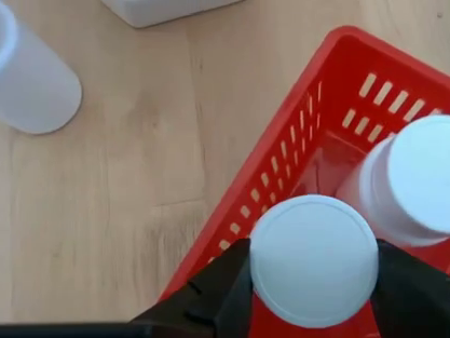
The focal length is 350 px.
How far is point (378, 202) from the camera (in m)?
0.100
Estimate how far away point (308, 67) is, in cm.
11.6
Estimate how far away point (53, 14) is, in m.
0.182
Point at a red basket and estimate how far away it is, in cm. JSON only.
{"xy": [392, 97], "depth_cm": 12.9}
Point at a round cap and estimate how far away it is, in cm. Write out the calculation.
Location: (314, 248)
Edges: (314, 195), (314, 327)
Size in pixels = 327 - 195 = 132 px
Physical size ≈ 3.3 cm
Depth = focal length * physical size / size in pixels = 350 * 3.3 / 132 = 8.8 cm
